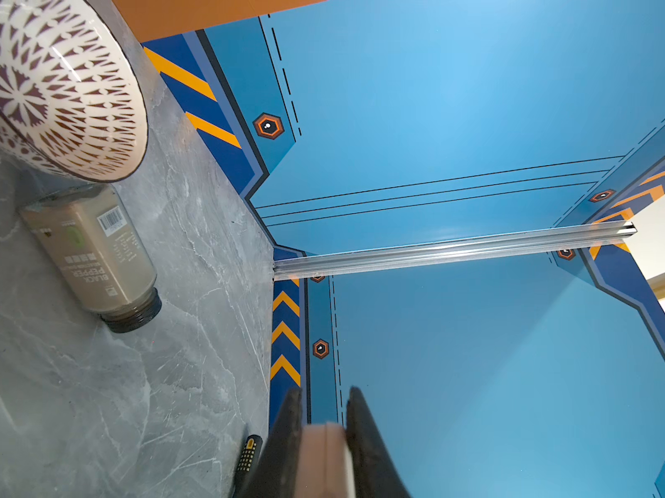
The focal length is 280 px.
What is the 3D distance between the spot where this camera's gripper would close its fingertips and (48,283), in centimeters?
22.4

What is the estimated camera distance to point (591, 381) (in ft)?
2.12

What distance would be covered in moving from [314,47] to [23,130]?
28.4 centimetres

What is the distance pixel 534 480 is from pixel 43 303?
2.735 feet

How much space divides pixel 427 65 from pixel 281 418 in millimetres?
415

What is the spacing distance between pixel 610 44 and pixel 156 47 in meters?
0.56

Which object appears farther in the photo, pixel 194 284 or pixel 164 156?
pixel 194 284

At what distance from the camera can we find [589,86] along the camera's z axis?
40.7 centimetres

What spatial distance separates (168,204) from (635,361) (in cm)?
98.0

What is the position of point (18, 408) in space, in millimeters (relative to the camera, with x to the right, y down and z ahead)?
(-196, 94, 170)

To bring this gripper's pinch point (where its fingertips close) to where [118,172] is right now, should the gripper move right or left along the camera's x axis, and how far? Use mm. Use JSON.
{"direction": "left", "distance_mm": 151}

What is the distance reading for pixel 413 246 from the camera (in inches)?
31.41

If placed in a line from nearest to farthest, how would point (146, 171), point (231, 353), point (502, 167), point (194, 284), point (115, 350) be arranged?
point (115, 350), point (146, 171), point (194, 284), point (231, 353), point (502, 167)

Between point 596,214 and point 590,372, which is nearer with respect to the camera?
point 590,372

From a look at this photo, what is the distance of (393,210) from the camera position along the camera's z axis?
0.64 metres

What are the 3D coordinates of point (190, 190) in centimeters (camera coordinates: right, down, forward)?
(-19.8, -7.7, 38.3)

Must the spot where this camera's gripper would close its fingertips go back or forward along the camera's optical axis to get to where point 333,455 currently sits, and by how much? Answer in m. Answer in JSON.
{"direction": "back", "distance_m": 0.028}

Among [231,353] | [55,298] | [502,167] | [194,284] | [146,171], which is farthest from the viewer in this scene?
[502,167]

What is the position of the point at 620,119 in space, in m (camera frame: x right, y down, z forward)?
(0.466, -0.197, 0.463)

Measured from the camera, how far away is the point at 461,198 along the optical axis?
2.032 ft

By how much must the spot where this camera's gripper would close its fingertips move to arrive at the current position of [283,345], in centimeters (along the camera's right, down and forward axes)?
(-13.1, 19.4, 65.9)

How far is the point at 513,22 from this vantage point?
0.33m

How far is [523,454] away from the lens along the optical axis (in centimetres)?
60.6

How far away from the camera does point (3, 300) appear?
0.547ft

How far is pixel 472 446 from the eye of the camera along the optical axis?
24.43 inches

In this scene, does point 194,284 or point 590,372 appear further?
point 590,372

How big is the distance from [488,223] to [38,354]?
0.81 meters
